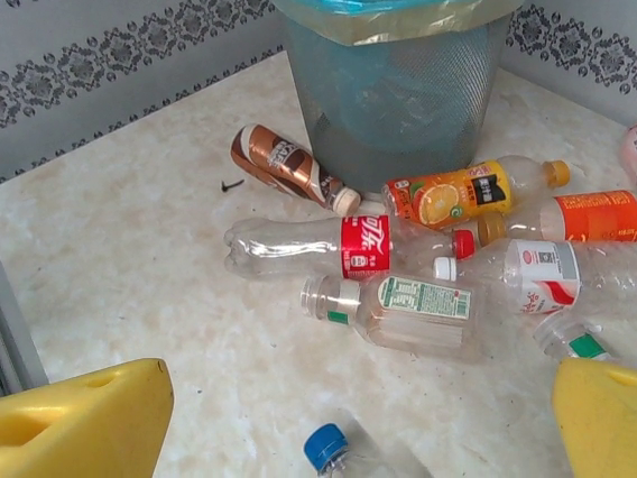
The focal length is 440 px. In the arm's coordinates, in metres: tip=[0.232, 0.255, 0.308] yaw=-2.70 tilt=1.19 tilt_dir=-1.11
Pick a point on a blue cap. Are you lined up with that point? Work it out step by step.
Blue cap: at (325, 443)
Going straight down, the gripper lands: below the image
Offset right in the image ≈ -0.040 m
Offset up in the image ≈ 0.055 m
Image right, in the arm's axes = (cos(yaw), sin(yaw)) = (cos(-2.70), sin(-2.70)) = (-0.904, -0.427)
Image up, in the arm's axes = (-sin(yaw), cos(yaw)) = (0.427, -0.904)
Move = offset right × image right + offset up × image up = -0.040 × (-0.904, -0.427) + 0.055 × (0.427, -0.904) = (0.060, -0.033) m
New position = tip + move = (0.232, 0.255) + (0.060, -0.033) = (0.292, 0.222) m
Length of the move = √(0.060² + (-0.033)²) = 0.068 m
Lined up (within 0.02 m)? 0.068 ≥ 0.02, so no
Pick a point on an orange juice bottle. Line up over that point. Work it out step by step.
Orange juice bottle: at (440, 200)
Going straight down, the gripper lands: below the image
Offset right in the image ≈ 0.069 m
Offset up in the image ≈ 0.275 m
Image right, in the arm's axes = (cos(yaw), sin(yaw)) = (cos(-2.70), sin(-2.70)) = (-0.904, -0.427)
Image up, in the arm's axes = (-sin(yaw), cos(yaw)) = (0.427, -0.904)
Move = offset right × image right + offset up × image up = 0.069 × (-0.904, -0.427) + 0.275 × (0.427, -0.904) = (0.055, -0.278) m
New position = tip + move = (0.232, 0.255) + (0.055, -0.278) = (0.287, -0.023) m
Length of the move = √(0.055² + (-0.278)²) = 0.283 m
Lined up to begin with (within 0.02 m)? 0.283 ≥ 0.02, so no
